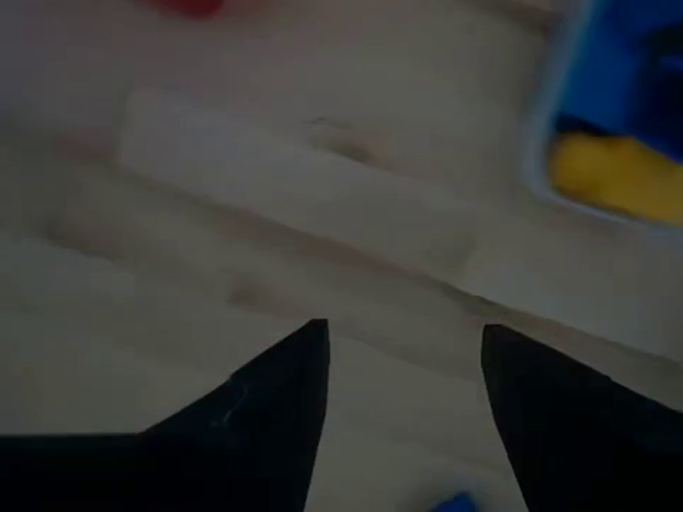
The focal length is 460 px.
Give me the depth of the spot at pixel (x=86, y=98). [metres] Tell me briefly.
The spot at pixel (x=86, y=98) has a depth from the camera of 0.242 metres.
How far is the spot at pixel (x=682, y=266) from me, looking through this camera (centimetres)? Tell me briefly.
The distance from the camera to the spot at pixel (x=682, y=266) is 22.5 centimetres.
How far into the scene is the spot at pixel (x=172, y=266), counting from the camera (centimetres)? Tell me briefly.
Relative to the camera, the spot at pixel (x=172, y=266) sits at a depth of 25.2 centimetres.
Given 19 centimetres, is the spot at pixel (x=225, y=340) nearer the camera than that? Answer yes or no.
No.
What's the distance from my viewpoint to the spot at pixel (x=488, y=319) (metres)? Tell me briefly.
From the viewpoint of this photo, the spot at pixel (x=488, y=319) is 0.240 metres away.
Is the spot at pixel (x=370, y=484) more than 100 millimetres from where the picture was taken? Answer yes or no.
Yes.
